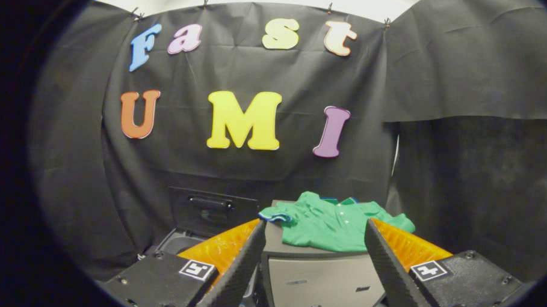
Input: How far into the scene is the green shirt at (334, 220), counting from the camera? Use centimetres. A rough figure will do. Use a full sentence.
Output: The camera sees the green shirt at (334, 220) at a depth of 46 cm.
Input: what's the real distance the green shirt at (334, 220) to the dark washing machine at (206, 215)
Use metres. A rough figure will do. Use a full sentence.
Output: From the green shirt at (334, 220) to the dark washing machine at (206, 215) it is 0.48 m.
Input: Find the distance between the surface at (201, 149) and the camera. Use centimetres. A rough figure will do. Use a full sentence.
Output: The surface at (201, 149) has a depth from the camera of 95 cm.
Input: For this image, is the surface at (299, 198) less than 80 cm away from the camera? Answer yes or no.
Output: yes
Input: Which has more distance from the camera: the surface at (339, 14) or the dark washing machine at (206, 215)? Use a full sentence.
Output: Ranking the dark washing machine at (206, 215) and the surface at (339, 14) by depth, the farther comes out as the surface at (339, 14).
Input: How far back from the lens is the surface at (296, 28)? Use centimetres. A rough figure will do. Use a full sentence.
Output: Relative to the camera, the surface at (296, 28) sits at a depth of 82 cm.
